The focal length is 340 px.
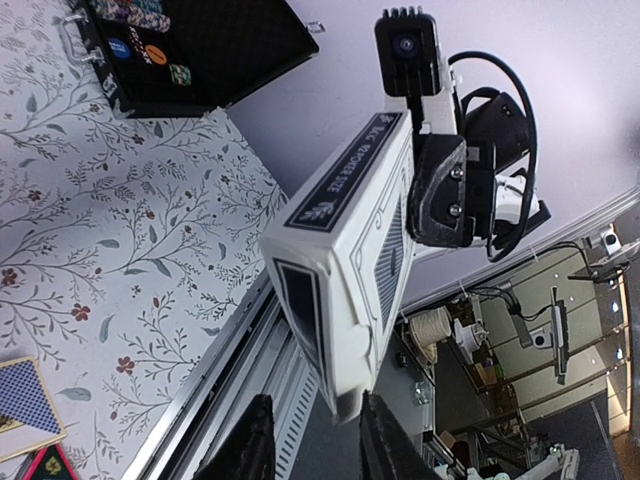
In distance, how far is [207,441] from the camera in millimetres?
287

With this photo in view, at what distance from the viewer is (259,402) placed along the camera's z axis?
8.6cm

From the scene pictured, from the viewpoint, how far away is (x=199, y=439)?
11.12 inches

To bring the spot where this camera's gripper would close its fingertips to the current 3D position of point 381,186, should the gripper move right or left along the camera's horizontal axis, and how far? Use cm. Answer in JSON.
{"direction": "right", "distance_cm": 1.7}

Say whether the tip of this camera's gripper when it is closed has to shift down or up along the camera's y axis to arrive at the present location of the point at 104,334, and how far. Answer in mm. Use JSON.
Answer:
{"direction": "down", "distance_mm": 38}

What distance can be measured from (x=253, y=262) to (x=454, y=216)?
363 mm

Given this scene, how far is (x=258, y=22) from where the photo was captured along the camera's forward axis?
53.5 centimetres

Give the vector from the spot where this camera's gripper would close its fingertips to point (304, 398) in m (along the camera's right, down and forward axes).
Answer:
(-0.017, 0.173, 0.343)

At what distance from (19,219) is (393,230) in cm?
31.8

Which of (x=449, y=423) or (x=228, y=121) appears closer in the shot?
(x=228, y=121)

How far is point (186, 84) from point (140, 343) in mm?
424

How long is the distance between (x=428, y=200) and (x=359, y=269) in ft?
0.245

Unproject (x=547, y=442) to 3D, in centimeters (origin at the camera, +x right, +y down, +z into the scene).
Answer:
(217.6, 194.7, 229.3)

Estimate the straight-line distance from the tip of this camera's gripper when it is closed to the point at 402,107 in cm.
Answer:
17.5

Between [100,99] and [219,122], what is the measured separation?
0.825ft

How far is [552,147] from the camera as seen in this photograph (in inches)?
22.04

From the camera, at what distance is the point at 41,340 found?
0.206 metres

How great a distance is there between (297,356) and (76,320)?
307mm

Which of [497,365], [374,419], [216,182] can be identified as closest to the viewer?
[374,419]

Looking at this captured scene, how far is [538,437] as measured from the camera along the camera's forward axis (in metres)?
2.400

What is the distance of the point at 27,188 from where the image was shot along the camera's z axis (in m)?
0.243

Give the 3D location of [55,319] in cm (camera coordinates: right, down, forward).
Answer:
(-22.2, 7.1, 22.5)

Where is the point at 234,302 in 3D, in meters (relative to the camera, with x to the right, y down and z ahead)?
(-0.105, 0.085, 0.422)

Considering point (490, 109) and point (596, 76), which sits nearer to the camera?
point (490, 109)

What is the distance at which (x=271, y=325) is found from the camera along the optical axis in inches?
18.10

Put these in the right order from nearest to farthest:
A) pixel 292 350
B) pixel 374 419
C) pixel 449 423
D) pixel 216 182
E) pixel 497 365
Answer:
1. pixel 374 419
2. pixel 292 350
3. pixel 216 182
4. pixel 449 423
5. pixel 497 365

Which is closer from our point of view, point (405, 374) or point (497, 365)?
point (405, 374)
